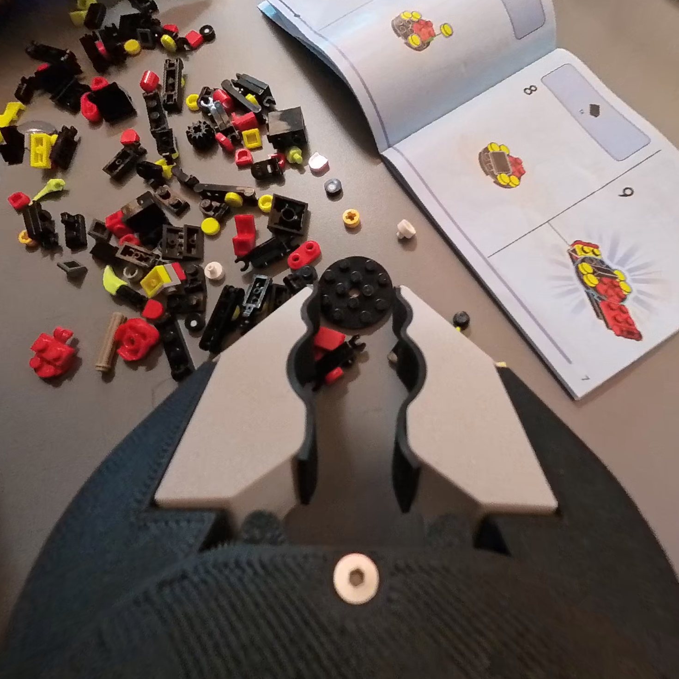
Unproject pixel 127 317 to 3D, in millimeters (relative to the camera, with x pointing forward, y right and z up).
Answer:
(170, -93, 10)

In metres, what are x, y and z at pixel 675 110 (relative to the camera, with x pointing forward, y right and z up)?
(0.157, 0.154, 0.105)

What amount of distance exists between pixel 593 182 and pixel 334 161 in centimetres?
11.6

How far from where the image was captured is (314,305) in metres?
0.124

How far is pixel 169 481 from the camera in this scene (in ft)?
0.226

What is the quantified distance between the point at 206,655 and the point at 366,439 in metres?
0.102

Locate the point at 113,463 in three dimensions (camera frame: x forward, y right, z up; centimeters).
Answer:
(7.2, -4.1, -2.3)

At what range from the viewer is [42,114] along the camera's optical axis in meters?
0.204

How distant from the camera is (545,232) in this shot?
15.0 cm

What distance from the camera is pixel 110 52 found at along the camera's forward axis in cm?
20.0

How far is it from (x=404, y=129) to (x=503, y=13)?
0.220 ft

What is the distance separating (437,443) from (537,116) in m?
0.167

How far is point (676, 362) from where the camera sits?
0.441 feet

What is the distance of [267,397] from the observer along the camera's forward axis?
0.085 metres

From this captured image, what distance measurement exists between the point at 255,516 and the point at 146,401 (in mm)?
117

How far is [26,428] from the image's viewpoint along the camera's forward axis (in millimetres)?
164

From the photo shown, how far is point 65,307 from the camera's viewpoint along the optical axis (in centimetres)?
17.5
